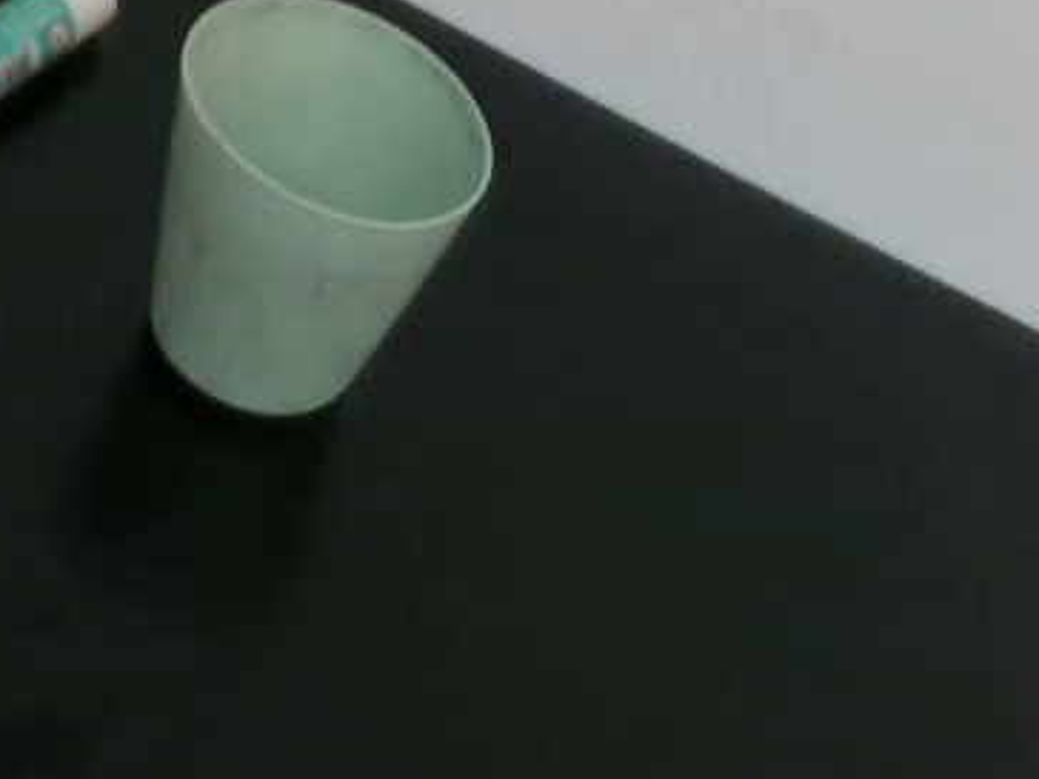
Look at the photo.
Teleop here, how wide is the green cup at (309, 212) so I can set the jaws (mm)? Format: JSON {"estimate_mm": 84}
Could you tell me how long the green cup at (309, 212) is in the real world (mm)? Format: JSON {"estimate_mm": 122}
